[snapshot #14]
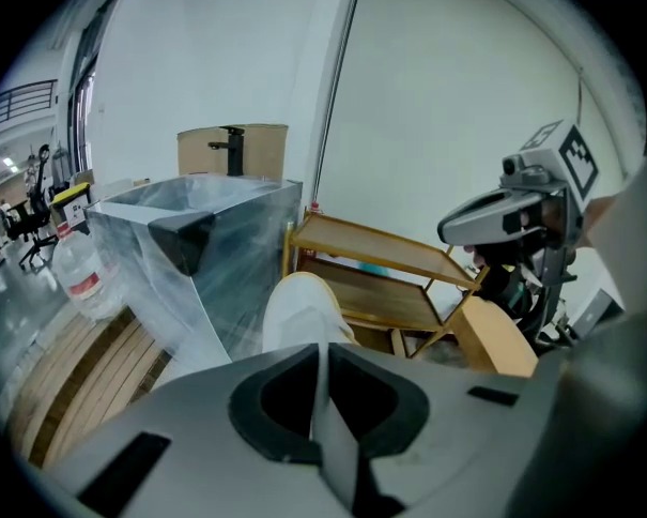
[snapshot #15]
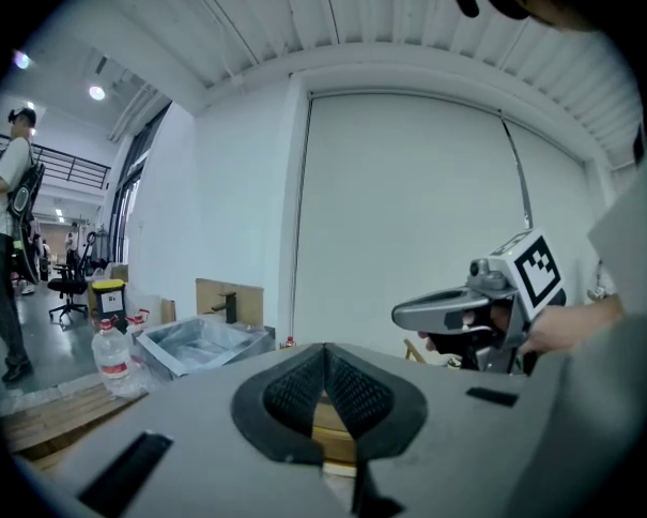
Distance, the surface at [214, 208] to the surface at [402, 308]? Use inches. approx. 50.5 inches
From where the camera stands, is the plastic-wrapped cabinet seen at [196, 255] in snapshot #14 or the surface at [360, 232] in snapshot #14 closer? the plastic-wrapped cabinet seen at [196, 255] in snapshot #14
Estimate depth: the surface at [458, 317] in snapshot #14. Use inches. approx. 25.5 inches
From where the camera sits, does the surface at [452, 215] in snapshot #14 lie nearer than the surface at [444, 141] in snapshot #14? yes
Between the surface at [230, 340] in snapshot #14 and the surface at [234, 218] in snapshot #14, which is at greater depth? the surface at [230, 340] in snapshot #14
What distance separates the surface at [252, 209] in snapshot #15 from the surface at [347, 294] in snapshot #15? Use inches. approx. 30.7 inches
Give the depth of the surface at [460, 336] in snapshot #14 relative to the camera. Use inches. approx. 24.2 inches
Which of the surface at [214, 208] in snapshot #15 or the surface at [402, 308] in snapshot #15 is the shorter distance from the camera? the surface at [402, 308] in snapshot #15
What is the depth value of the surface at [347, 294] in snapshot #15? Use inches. approx. 37.1 inches
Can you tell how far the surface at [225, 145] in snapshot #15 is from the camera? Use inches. approx. 40.6 inches
